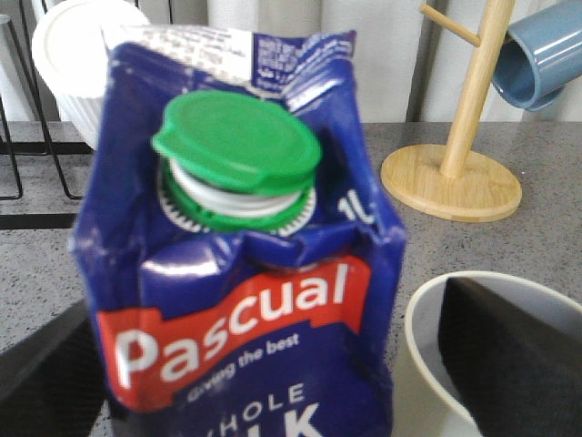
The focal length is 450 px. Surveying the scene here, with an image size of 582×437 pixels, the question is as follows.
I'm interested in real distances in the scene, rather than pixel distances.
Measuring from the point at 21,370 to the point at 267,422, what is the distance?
0.044 metres

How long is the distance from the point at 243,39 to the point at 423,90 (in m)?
0.501

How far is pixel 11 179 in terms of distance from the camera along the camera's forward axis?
1.350 feet

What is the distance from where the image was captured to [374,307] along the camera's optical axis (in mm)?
78

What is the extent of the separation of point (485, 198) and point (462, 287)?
0.335 meters

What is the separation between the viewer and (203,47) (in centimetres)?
9.0

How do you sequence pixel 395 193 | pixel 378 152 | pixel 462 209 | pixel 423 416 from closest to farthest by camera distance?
pixel 423 416 < pixel 462 209 < pixel 395 193 < pixel 378 152

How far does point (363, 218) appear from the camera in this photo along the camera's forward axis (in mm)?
74

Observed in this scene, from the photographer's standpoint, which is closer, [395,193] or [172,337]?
[172,337]

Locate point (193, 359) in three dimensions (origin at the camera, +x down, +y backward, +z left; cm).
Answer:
(2.5, -7.1, 1.5)

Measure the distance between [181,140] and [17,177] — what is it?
355 mm

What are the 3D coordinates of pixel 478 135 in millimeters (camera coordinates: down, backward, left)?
(-78, -543, -226)

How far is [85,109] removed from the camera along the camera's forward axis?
0.287 m

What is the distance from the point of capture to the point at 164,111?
0.080 meters

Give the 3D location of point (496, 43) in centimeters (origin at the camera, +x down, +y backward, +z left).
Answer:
(-12.5, -36.1, -16.4)

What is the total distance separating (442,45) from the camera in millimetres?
518

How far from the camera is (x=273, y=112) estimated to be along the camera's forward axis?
82 mm

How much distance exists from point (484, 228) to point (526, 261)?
0.045 metres

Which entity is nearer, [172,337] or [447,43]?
[172,337]

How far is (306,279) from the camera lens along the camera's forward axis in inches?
2.91

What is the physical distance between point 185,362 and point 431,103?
1.789 feet

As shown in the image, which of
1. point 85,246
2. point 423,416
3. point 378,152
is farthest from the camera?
point 378,152

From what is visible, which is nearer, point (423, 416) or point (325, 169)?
point (325, 169)
